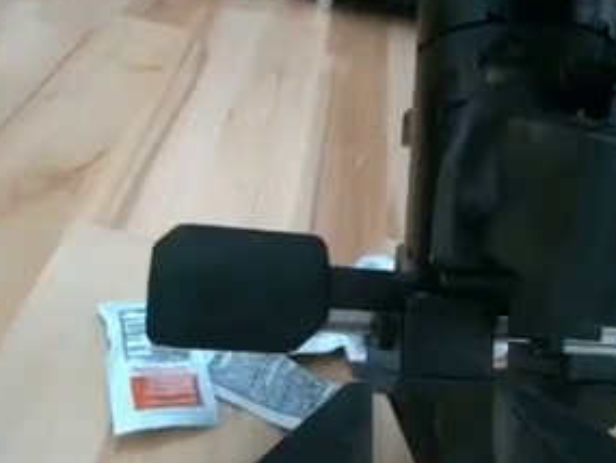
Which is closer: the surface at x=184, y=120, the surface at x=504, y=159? surface at x=504, y=159
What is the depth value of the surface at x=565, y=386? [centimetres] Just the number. 18.7
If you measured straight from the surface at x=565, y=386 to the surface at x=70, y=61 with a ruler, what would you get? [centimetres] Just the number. 33.0
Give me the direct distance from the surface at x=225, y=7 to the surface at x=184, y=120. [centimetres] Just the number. 16.6
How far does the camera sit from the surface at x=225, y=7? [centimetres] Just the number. 51.4
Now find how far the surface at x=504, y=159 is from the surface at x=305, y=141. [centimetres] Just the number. 24.2
